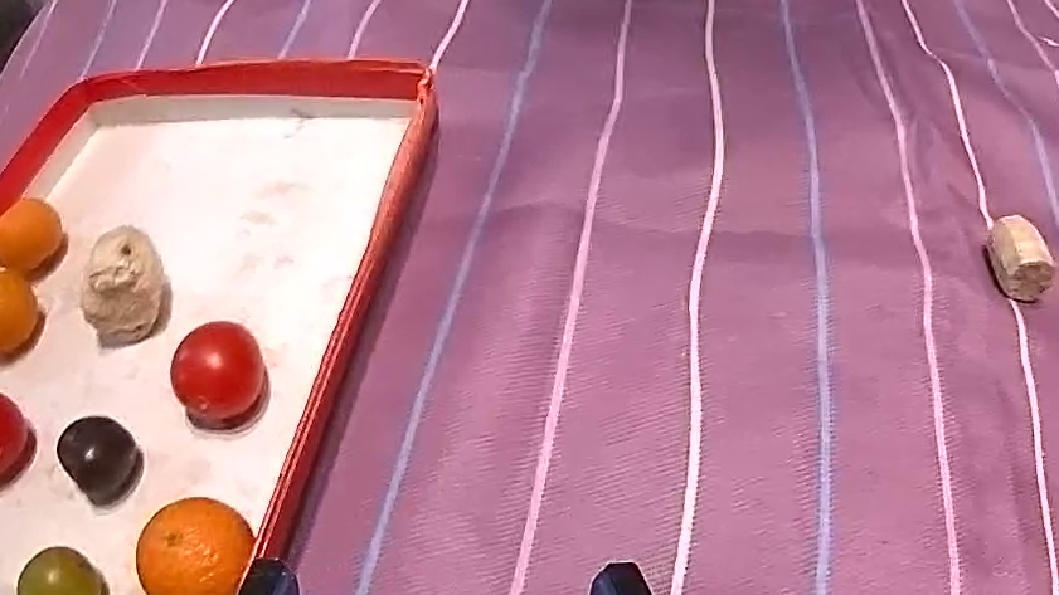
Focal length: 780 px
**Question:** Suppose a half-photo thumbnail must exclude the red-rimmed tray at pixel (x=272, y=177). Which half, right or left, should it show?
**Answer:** Right.

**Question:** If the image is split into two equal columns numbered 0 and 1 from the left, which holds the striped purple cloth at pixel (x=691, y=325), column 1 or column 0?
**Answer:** Column 1.

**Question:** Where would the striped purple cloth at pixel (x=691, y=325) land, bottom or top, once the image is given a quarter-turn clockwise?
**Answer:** Bottom.

